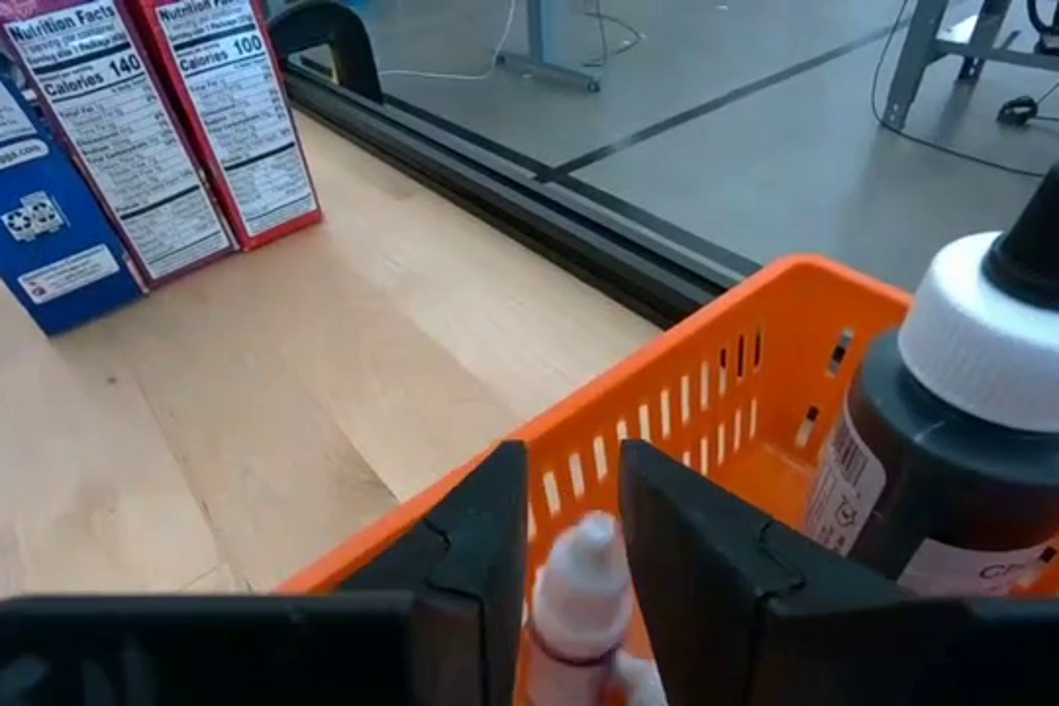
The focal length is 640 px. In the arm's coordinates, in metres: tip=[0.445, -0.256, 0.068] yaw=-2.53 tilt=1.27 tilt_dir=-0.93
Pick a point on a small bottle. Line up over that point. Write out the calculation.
Small bottle: pixel (581, 597)
Spot straight below the gripper: (580, 651)
Offset right in the picture ~ 0.000 m
Offset up in the picture ~ -0.017 m (measured in the arm's xy plane; from this camera angle, the point appears above the landing spot)
Picture right, in the arm's axes = (cos(yaw), sin(yaw)) = (cos(-2.53), sin(-2.53)) = (-0.819, -0.574)
Picture up, in the arm's axes = (-sin(yaw), cos(yaw)) = (0.574, -0.819)
Move = offset right * picture right + offset up * picture up = 0.000 * (-0.819, -0.574) + (-0.017) * (0.574, -0.819) = (-0.010, 0.014) m
New position = tip + move = (0.445, -0.256) + (-0.010, 0.014) = (0.435, -0.242) m
Length of the move = sqrt((-0.010)**2 + 0.014**2) = 0.017 m
Already lined up (within 0.02 m)? 0.017 < 0.02, so yes
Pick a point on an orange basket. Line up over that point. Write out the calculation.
Orange basket: pixel (730, 391)
Spot straight below the gripper: (580, 651)
Offset right in the picture ~ 0.043 m
Offset up in the picture ~ 0.048 m
Picture right, in the arm's axes = (cos(yaw), sin(yaw)) = (cos(-2.53), sin(-2.53)) = (-0.819, -0.574)
Picture up, in the arm's axes = (-sin(yaw), cos(yaw)) = (0.574, -0.819)
Move = offset right * picture right + offset up * picture up = 0.043 * (-0.819, -0.574) + 0.048 * (0.574, -0.819) = (-0.008, -0.064) m
New position = tip + move = (0.445, -0.256) + (-0.008, -0.064) = (0.437, -0.320) m
Length of the move = sqrt((-0.008)**2 + (-0.064)**2) = 0.064 m
Already lined up (within 0.02 m)? 0.064 >= 0.02, so no
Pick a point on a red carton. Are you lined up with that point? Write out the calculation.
Red carton: pixel (206, 32)
Spot straight below the gripper: (580, 651)
Offset right in the picture ~ -0.123 m
Offset up in the picture ~ 0.192 m
Picture right, in the arm's axes = (cos(yaw), sin(yaw)) = (cos(-2.53), sin(-2.53)) = (-0.819, -0.574)
Picture up, in the arm's axes = (-sin(yaw), cos(yaw)) = (0.574, -0.819)
Move = offset right * picture right + offset up * picture up = -0.123 * (-0.819, -0.574) + 0.192 * (0.574, -0.819) = (0.211, -0.087) m
New position = tip + move = (0.445, -0.256) + (0.211, -0.087) = (0.656, -0.343) m
Length of the move = sqrt(0.211**2 + (-0.087)**2) = 0.228 m
Lined up (within 0.02 m)? 0.228 >= 0.02, so no
